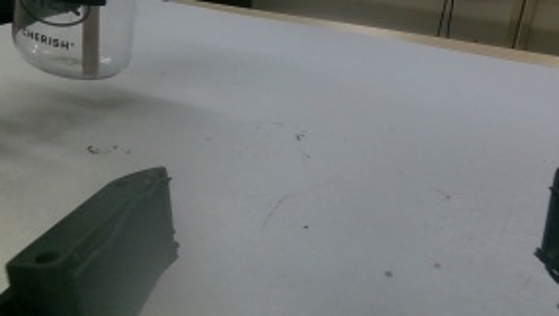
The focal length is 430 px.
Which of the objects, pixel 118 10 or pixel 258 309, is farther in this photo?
pixel 118 10

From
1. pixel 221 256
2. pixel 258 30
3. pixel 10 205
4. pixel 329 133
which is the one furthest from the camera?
pixel 258 30

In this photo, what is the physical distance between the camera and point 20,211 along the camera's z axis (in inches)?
9.04

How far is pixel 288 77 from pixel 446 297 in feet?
0.801

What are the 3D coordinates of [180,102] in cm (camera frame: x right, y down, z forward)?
(-7.4, -4.2, 33.2)

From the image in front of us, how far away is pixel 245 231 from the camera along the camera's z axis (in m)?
0.205

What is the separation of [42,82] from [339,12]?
1377 millimetres

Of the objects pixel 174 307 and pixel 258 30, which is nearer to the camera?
pixel 174 307

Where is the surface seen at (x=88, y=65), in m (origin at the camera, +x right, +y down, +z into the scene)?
(-0.124, -0.061, 0.290)

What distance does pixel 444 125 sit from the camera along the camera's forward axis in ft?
0.915

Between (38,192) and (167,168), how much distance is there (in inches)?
2.67

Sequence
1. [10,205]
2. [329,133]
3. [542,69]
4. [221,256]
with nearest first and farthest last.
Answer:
1. [221,256]
2. [10,205]
3. [329,133]
4. [542,69]

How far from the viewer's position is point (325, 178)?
0.236 m

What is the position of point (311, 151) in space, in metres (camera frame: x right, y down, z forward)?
(0.021, -0.004, 0.262)

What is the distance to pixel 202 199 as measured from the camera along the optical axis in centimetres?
22.8

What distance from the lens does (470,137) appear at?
0.264 metres

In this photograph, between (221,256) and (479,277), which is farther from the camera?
(221,256)

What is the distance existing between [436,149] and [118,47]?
220 millimetres

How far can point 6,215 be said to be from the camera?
22.7cm

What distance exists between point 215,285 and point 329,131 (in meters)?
0.138

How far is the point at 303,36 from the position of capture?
456mm

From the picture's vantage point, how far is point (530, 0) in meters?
1.263

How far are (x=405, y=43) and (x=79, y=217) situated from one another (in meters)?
0.403
